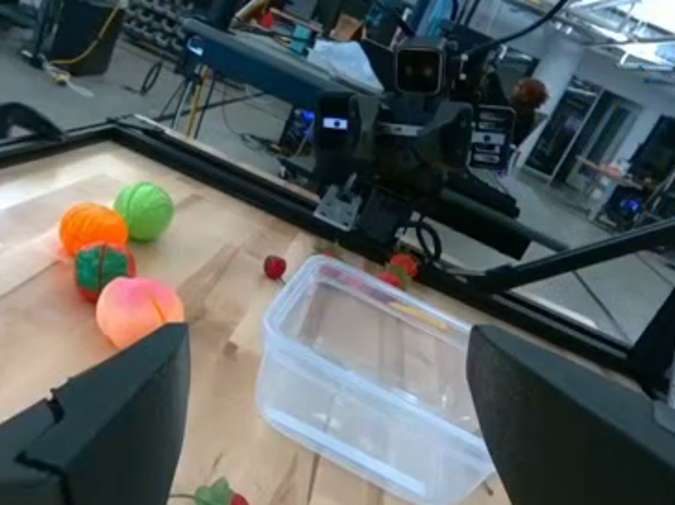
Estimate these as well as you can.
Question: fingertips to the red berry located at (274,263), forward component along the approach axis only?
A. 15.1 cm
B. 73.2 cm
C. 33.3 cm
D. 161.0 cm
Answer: C. 33.3 cm

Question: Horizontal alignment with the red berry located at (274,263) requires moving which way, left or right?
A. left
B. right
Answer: A. left

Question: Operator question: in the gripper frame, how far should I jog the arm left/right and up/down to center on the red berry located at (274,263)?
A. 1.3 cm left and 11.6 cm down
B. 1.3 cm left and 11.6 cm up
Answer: A. 1.3 cm left and 11.6 cm down

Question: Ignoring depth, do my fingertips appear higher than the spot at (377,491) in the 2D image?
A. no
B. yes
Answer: B. yes

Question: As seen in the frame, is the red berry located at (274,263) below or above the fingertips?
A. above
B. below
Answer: A. above

